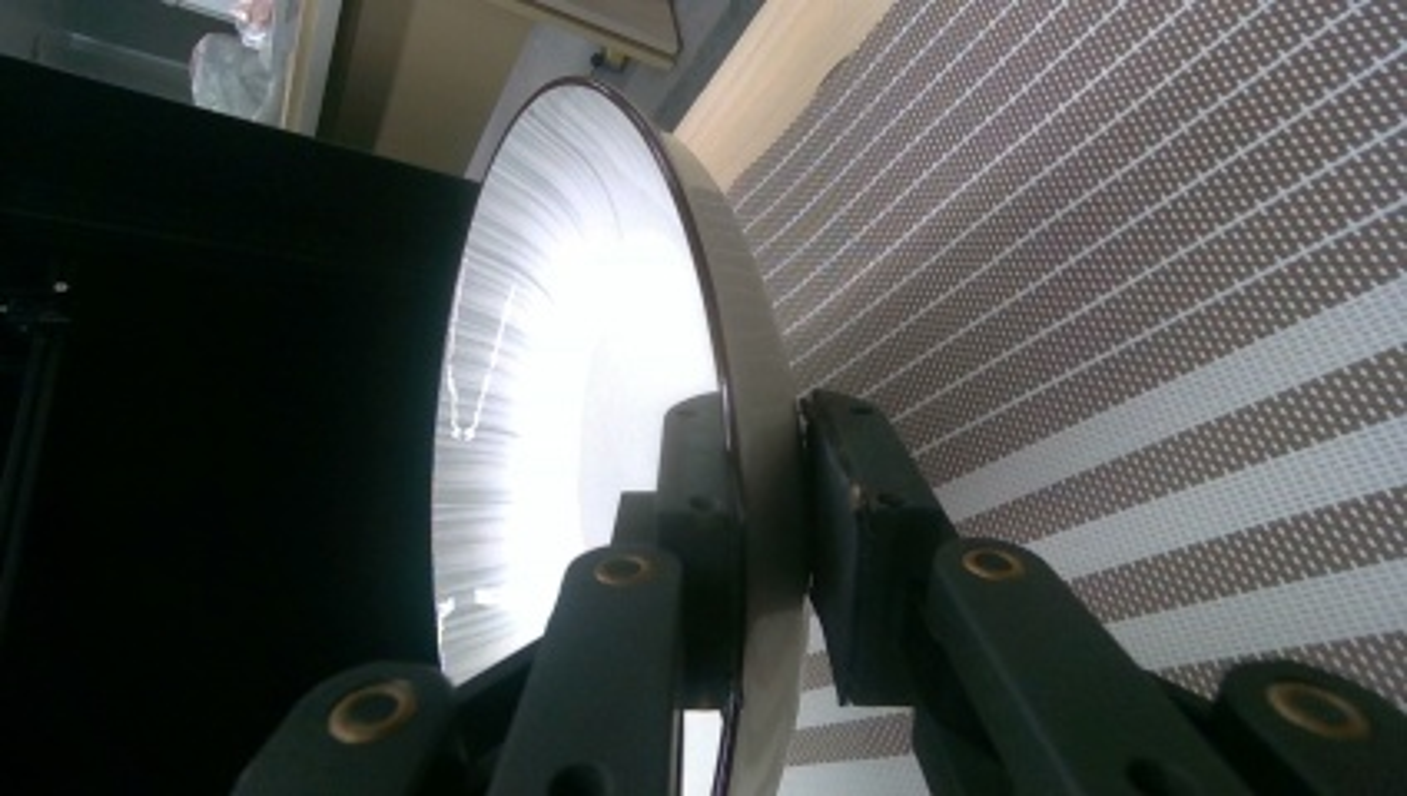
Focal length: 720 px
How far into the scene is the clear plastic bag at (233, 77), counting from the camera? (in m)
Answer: 1.752 meters
